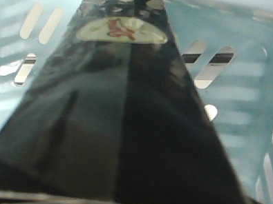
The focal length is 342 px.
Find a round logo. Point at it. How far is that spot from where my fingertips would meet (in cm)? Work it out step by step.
Where the fingertips would meet: pixel (110, 160), depth ≈ 12.0 cm
Round logo: pixel (119, 29), depth ≈ 11.8 cm
Ahead = object depth - fingertip depth = 11.8 - 12.0 = -0.2 cm
Right of the fingertips ≈ 0.3 cm
Down from the fingertips ≈ -4.6 cm
Straight-line distance = √(ahead² + right² + down²) = √((-0.2)² + 0.3² + (-4.6)²) = 4.6 cm
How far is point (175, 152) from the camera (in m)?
0.068
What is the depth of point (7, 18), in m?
0.268
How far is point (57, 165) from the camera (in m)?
0.067
